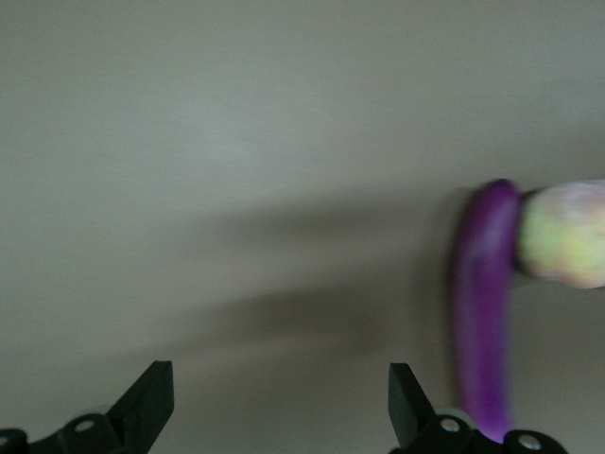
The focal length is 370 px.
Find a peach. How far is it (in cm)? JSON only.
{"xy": [567, 232], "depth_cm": 22.2}
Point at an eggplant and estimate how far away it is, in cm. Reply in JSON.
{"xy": [482, 304], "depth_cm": 25.0}
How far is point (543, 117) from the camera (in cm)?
26.8
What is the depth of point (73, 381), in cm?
27.8
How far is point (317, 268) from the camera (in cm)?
27.6
